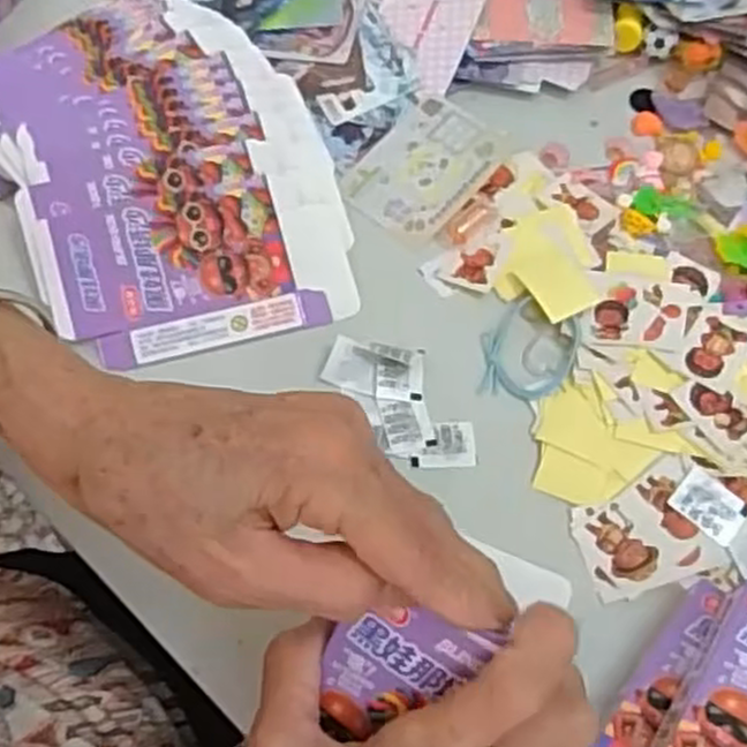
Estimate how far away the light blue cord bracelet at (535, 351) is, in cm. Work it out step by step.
Endpoints: (532, 301), (489, 389)
True size ≈ 5.0 cm
Size in the image = √((532 - 489)² + (389 - 301)²) = 98 px
Focal length ≈ 860 px
Depth = focal length × true size / size in the image = 860 × 5.0 / 98 = 43.9 cm
